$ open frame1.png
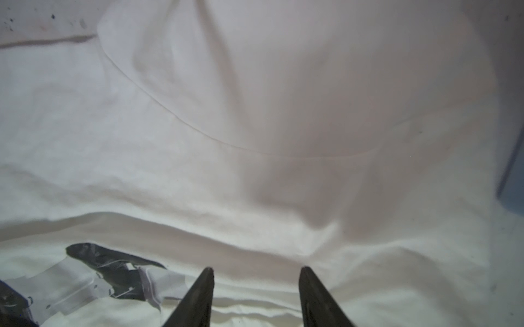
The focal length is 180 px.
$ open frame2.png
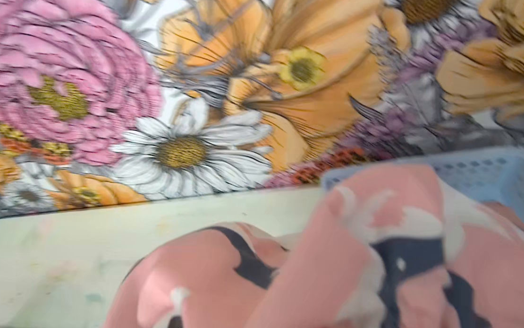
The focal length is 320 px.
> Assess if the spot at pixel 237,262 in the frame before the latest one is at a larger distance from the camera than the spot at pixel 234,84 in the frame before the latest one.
Yes.
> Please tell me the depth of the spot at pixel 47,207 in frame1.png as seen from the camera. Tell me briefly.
137 millimetres or so.
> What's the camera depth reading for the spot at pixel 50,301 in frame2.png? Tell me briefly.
About 582 millimetres.
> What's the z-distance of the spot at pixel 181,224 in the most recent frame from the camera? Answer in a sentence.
I'd estimate 631 millimetres.
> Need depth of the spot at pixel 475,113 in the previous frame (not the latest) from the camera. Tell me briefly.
Maybe 105 millimetres.
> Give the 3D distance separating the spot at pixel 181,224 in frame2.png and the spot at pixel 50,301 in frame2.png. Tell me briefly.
Approximately 309 millimetres.
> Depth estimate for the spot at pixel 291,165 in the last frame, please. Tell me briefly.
About 606 millimetres.
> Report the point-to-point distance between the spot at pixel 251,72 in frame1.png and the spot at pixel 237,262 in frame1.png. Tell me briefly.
Around 122 millimetres.
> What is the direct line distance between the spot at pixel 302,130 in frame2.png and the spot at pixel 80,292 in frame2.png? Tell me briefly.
Estimated: 519 millimetres.
